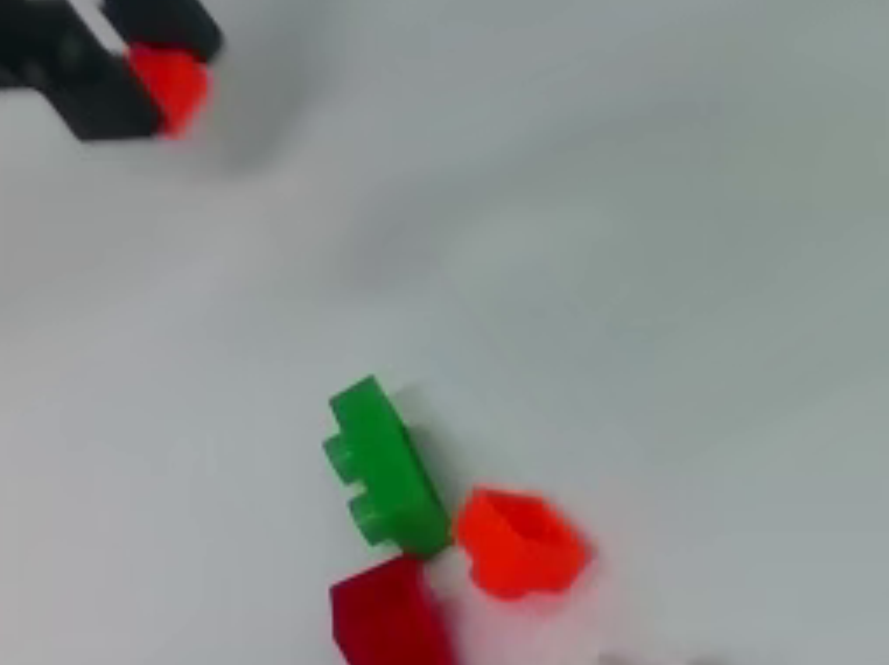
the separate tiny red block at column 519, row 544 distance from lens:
33.6 cm.
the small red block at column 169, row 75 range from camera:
39.5 cm.
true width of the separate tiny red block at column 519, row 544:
2.0 cm.
